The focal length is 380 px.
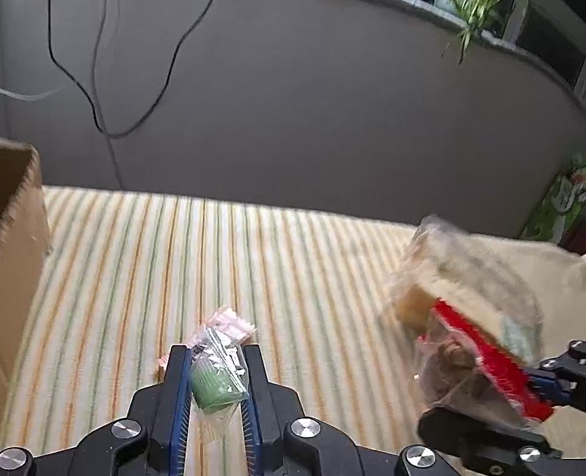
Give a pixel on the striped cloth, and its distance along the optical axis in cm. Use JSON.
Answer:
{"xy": [284, 270], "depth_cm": 22.8}

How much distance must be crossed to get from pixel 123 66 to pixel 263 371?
501 millimetres

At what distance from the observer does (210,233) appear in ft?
0.766

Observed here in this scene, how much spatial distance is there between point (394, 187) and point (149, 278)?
60.0cm

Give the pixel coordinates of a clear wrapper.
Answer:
(218, 384)

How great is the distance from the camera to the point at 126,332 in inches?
6.44

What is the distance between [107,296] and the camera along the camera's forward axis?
0.176 m

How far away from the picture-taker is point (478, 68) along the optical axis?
577 mm

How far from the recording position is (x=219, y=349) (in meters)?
0.113

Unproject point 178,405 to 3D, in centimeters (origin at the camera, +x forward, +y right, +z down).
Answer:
(8.2, -2.7, 4.1)

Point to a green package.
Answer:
(565, 197)

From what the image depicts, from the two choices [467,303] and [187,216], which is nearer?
[467,303]

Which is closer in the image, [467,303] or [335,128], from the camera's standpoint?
[467,303]

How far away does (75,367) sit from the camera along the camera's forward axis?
0.140 metres

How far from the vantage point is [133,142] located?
1.747ft

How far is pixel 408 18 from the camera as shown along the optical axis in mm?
500

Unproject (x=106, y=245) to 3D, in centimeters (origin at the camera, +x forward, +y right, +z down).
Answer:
(20.0, -10.8, 0.4)

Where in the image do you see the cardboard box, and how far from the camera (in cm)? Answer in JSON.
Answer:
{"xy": [21, 245], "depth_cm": 13.0}

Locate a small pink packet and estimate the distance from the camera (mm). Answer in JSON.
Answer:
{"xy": [232, 317], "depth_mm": 188}

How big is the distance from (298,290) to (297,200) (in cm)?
46.9

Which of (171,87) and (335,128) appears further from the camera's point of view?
(335,128)

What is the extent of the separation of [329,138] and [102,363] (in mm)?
535
